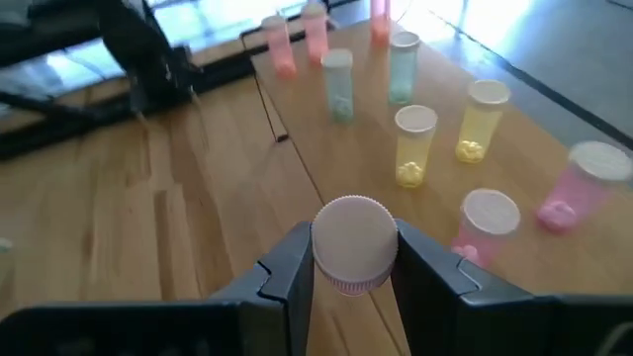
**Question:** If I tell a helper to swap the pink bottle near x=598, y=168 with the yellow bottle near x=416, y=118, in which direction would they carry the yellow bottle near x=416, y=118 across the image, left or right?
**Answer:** right

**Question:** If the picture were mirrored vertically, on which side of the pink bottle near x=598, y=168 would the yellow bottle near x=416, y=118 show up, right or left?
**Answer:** left

